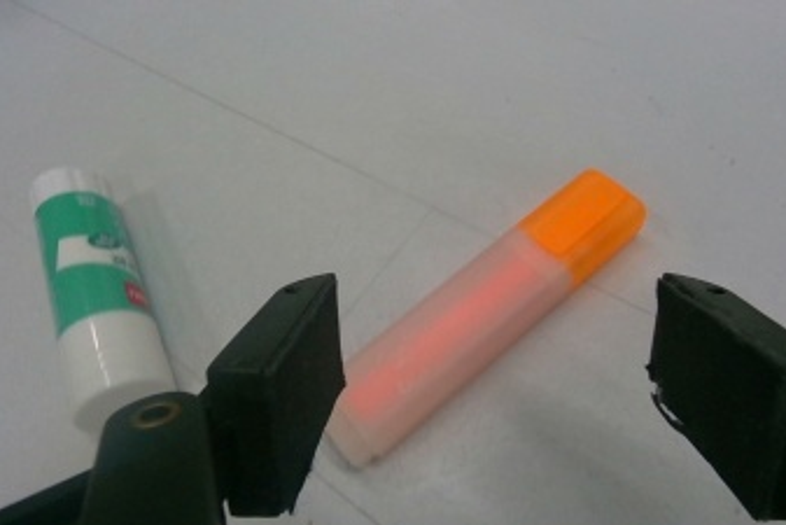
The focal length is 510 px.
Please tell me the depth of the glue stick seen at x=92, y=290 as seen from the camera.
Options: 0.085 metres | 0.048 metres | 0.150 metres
0.150 metres
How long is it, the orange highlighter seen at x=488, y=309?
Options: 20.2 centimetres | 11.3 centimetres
11.3 centimetres
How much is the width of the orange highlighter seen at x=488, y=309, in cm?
2.7 centimetres
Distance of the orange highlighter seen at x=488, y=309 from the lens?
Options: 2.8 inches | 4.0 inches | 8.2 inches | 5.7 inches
5.7 inches
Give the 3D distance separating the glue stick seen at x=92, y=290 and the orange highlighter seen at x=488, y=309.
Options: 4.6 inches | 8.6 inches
4.6 inches
